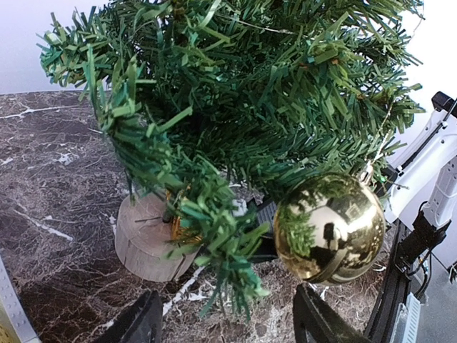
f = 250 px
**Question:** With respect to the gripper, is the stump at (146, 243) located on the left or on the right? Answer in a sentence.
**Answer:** The stump at (146, 243) lies to the gripper's left.

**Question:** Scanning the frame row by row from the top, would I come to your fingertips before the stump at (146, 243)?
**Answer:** No.

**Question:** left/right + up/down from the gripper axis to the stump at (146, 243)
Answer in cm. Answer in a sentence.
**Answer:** The alignment correction needed for the stump at (146, 243) in the end effector's frame is 7.3 centimetres left and 5.9 centimetres down.

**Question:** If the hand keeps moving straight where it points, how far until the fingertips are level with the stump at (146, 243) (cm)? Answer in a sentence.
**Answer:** The stump at (146, 243) lies ahead of the gripper tips, along the gripper axis, by 10.5 centimetres.

